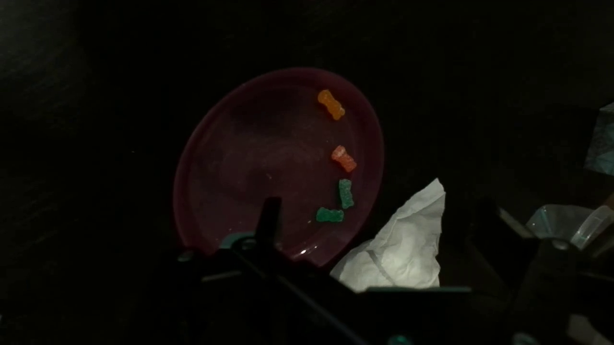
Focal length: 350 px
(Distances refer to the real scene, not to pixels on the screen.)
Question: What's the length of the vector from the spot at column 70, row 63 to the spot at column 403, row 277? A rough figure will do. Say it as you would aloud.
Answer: Thirty-eight centimetres.

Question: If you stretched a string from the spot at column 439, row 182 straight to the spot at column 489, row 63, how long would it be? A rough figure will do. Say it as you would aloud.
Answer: Fourteen centimetres.

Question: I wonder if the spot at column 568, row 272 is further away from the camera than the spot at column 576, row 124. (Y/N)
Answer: N.

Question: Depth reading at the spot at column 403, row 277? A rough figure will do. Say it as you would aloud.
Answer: Forty-two centimetres.

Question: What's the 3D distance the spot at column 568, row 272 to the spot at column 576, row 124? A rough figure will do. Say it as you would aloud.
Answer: Fifty-nine centimetres.

